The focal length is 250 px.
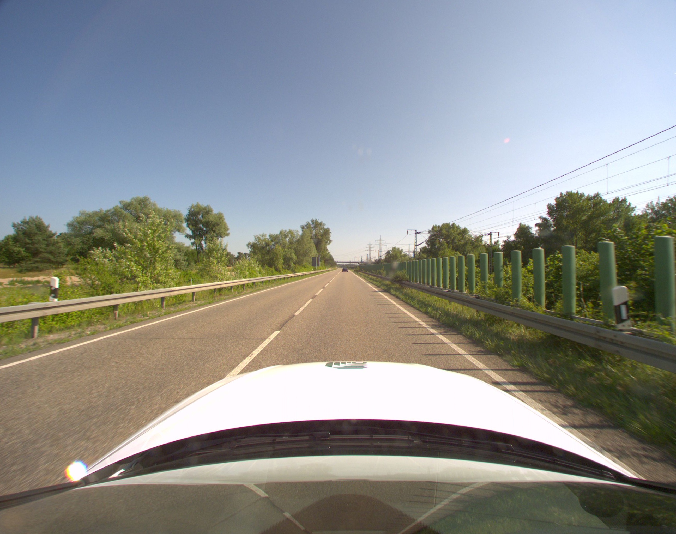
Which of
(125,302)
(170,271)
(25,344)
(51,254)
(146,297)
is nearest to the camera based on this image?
(25,344)

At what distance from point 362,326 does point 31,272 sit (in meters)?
86.6

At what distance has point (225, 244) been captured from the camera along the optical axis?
18.4 meters

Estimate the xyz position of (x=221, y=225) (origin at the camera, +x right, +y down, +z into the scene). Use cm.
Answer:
(-3461, -1124, 7237)

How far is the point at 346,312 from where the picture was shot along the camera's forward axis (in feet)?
28.0

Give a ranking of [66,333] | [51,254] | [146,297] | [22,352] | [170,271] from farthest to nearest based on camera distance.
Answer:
[51,254]
[170,271]
[146,297]
[66,333]
[22,352]

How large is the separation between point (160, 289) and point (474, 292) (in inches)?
440

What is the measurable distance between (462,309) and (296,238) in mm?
62383

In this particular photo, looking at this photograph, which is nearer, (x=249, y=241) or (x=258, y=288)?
(x=258, y=288)

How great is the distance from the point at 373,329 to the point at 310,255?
59638 millimetres

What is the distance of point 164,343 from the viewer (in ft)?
16.7

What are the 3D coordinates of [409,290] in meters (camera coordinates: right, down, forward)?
(3.63, 1.33, 13.77)

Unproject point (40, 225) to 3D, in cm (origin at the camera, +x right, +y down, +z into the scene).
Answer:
(-6987, -910, 5848)

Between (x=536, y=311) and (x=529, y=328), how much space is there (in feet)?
2.76

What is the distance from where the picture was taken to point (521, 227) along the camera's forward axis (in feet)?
228

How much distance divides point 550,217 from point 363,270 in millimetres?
55700

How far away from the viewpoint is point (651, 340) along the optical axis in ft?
9.46

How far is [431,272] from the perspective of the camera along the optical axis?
11159 millimetres

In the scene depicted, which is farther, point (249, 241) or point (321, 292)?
point (249, 241)

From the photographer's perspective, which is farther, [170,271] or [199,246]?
[199,246]

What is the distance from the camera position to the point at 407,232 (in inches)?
1747

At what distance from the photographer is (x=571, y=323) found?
12.8ft

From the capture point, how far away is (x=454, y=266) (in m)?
9.16
